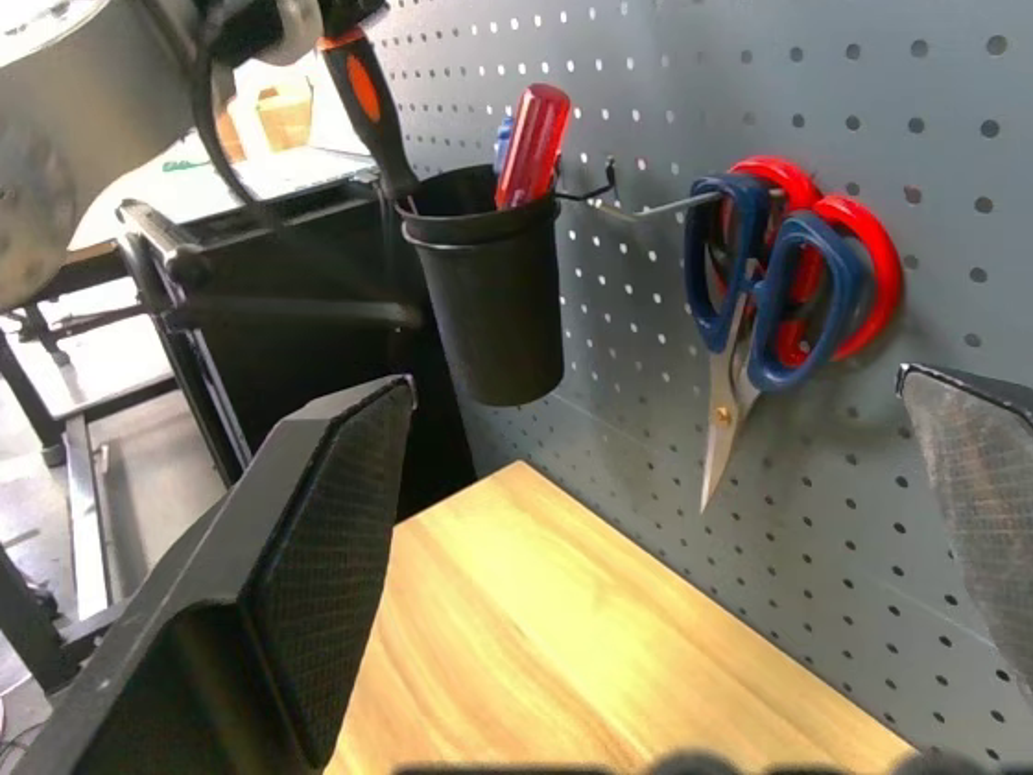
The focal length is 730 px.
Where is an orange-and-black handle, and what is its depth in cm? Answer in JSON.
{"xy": [351, 56], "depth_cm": 30.1}
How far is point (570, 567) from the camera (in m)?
0.522
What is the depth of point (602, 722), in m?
0.404
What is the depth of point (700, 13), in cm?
29.3
